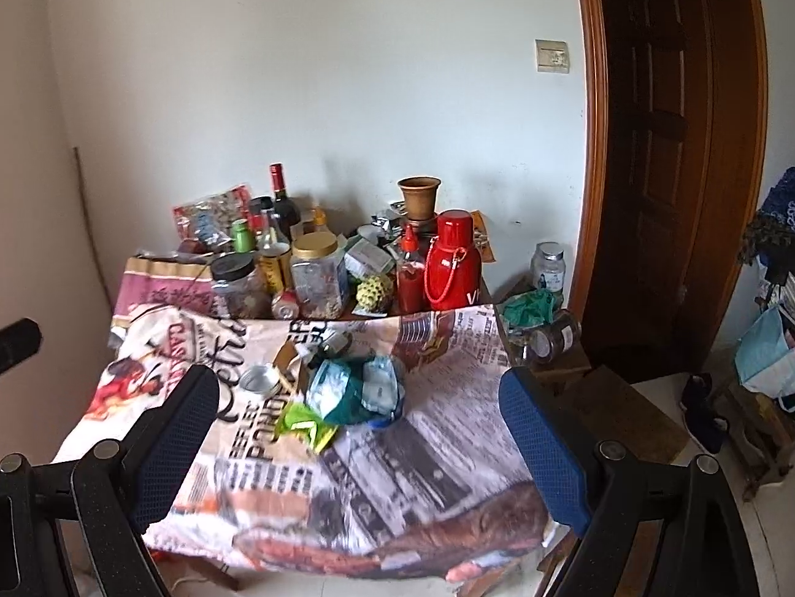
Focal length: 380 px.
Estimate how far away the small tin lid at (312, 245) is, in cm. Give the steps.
Real size ≈ 8.5 cm
Opposite edges: (292, 249), (337, 241)
Size in the image = √((337 - 292)² + (249 - 241)²) = 46 px
Distance from the camera = focal length × real size / size in the image = 380 × 8.5 / 46 = 70.2 cm
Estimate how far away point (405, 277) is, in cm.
71.8
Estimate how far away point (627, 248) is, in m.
1.569
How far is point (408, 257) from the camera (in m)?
0.711
